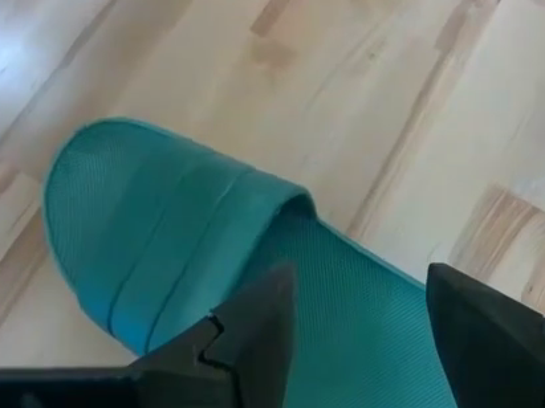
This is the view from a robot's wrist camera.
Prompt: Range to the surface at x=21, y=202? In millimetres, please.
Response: 265 millimetres.

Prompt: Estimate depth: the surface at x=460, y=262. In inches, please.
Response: 9.3 inches.

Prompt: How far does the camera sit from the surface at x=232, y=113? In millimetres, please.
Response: 274 millimetres.

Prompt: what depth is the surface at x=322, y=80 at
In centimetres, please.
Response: 27.8 centimetres.

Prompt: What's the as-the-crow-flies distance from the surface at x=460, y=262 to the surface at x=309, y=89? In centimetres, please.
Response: 14.3 centimetres.

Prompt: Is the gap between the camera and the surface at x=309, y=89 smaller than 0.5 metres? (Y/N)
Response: Y.

